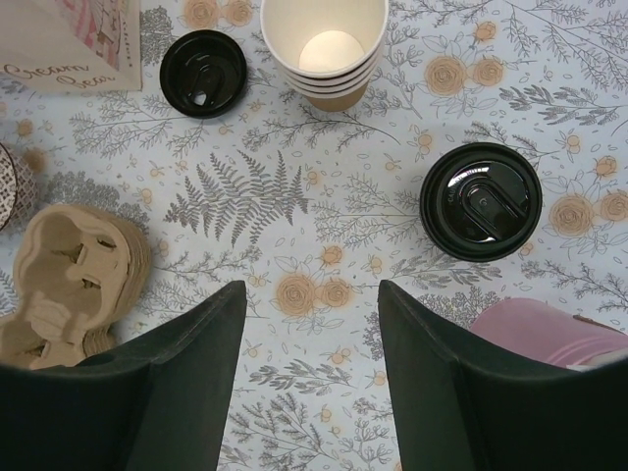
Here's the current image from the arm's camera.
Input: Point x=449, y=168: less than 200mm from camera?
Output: No
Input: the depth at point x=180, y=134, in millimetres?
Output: 411mm
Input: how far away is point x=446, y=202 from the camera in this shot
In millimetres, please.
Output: 281mm
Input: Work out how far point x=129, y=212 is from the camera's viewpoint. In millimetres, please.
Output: 421mm
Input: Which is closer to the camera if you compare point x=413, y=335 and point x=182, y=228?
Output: Point x=413, y=335
